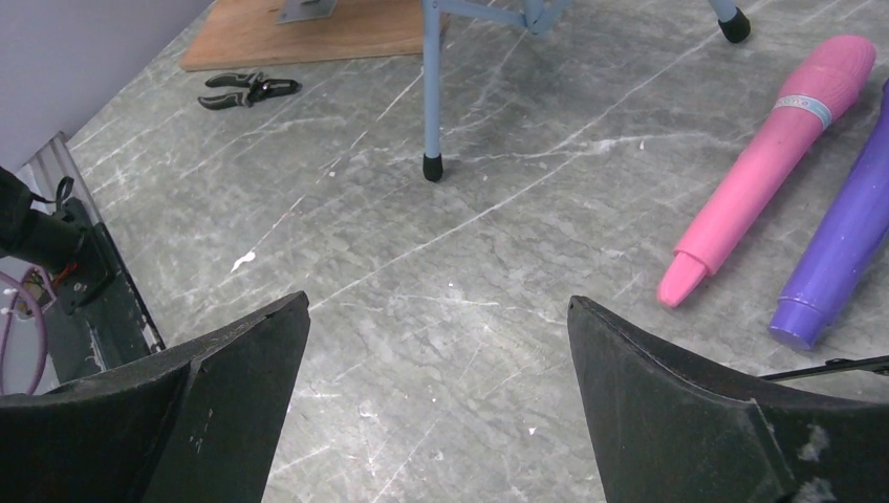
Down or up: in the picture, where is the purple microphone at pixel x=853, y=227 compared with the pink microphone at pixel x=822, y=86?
down
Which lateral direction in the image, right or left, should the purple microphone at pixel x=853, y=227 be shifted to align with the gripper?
left
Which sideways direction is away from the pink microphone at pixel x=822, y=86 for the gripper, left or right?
left
